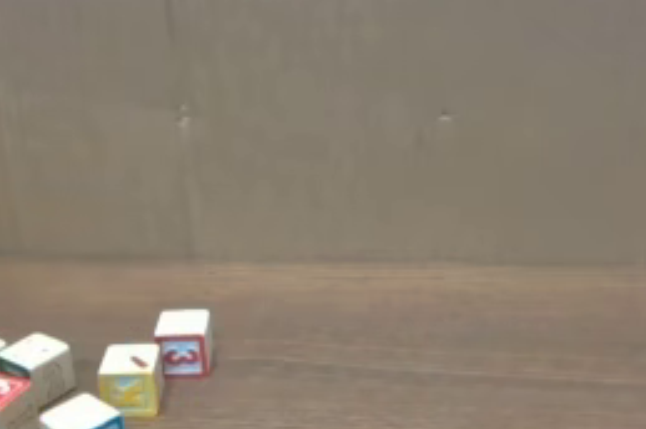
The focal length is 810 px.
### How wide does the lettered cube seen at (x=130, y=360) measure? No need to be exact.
About 4 centimeters

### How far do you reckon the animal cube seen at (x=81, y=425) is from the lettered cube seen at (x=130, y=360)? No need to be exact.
About 6 centimeters

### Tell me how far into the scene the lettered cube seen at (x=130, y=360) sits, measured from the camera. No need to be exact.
About 45 centimeters

